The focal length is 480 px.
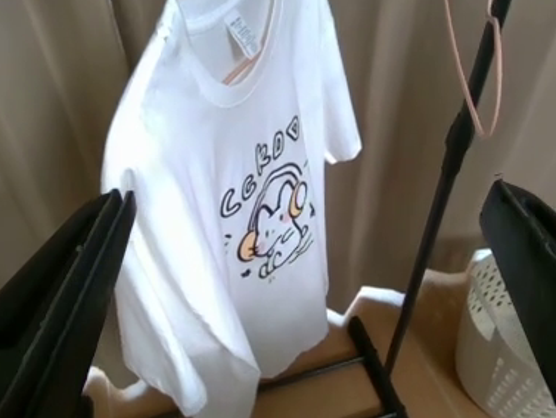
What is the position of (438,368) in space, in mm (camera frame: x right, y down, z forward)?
(443, 439, 1311)

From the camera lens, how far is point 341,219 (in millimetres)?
1114

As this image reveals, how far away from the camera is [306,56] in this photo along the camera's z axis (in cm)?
65.4

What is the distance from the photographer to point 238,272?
0.681 m

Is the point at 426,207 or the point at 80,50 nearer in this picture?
the point at 80,50

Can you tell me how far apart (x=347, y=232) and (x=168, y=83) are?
0.835 m

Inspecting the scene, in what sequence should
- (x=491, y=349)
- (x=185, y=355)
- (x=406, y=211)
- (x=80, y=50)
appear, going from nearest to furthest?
1. (x=185, y=355)
2. (x=80, y=50)
3. (x=491, y=349)
4. (x=406, y=211)

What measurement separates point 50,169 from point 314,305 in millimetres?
533

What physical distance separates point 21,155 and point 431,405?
1.107m

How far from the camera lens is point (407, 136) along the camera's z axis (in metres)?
1.044

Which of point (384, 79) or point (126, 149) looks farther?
point (384, 79)

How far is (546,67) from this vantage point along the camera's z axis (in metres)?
0.989

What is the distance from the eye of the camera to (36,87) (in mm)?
680

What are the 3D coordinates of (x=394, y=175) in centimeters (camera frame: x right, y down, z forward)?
(26.9, -7.7, 111.7)

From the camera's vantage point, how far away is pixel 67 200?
32.69 inches

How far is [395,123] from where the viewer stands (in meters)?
1.010

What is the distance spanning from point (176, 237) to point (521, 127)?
97.7 cm

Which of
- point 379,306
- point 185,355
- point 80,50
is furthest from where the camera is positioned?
point 379,306

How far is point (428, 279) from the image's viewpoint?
1.499 meters

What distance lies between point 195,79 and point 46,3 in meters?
0.344

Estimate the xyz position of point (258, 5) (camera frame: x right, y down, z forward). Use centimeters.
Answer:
(-2.0, -21.1, 50.5)

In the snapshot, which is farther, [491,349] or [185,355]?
[491,349]

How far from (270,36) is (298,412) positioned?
3.235ft
